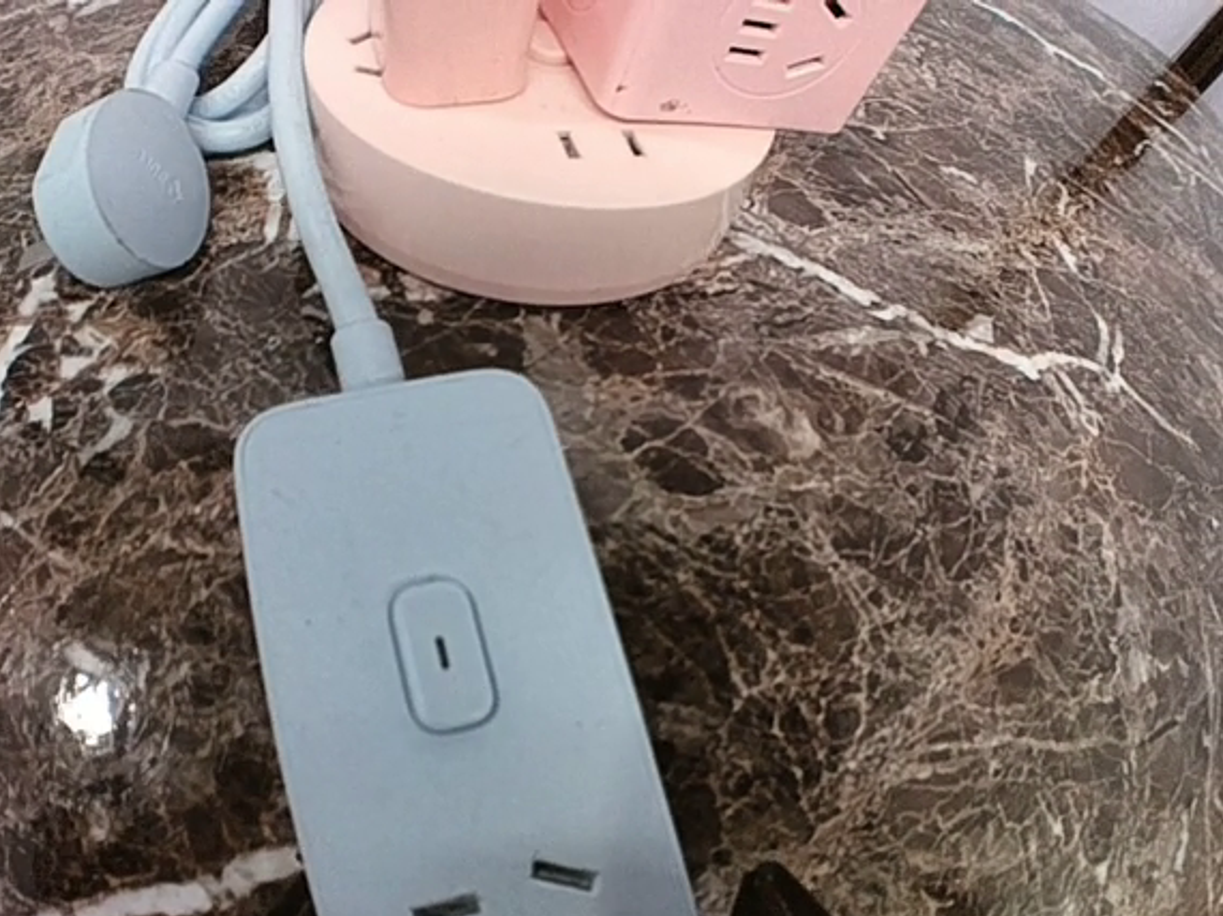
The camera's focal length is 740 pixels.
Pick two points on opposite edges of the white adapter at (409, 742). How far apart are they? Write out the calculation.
Real size ≈ 4.3 cm
Edges: (286, 776), (632, 682)
Size in the image = √((632 - 286)² + (776 - 682)²) = 359 px
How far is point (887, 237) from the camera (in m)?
0.17
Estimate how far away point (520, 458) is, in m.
0.10
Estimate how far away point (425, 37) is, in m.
0.10
